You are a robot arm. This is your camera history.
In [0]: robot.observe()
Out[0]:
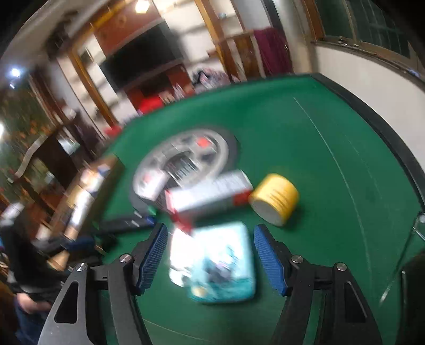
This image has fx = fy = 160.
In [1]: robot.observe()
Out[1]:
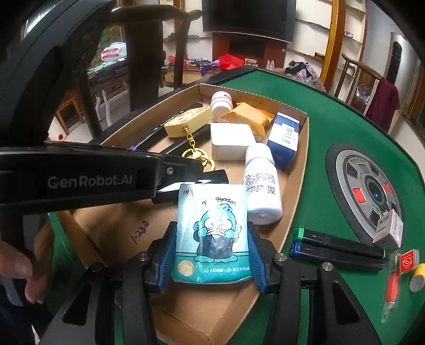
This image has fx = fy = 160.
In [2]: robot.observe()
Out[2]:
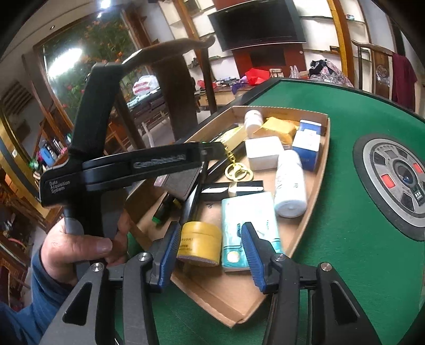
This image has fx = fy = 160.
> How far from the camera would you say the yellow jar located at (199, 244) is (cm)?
12.9
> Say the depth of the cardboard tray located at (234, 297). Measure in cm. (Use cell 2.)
12.2
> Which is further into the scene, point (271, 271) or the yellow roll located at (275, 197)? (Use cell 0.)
yellow roll located at (275, 197)
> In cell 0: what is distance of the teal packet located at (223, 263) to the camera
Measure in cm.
14.1
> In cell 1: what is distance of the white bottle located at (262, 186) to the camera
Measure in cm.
12.7
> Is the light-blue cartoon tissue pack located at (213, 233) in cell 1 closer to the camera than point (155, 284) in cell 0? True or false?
True.
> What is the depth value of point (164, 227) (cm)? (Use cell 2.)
20.1
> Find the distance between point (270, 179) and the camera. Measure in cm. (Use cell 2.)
20.2
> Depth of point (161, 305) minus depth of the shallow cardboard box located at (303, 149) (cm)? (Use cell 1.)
-6.7
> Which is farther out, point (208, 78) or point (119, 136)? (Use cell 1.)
point (208, 78)
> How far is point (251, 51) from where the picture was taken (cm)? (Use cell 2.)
168.8
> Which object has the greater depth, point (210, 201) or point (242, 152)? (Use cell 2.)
point (242, 152)
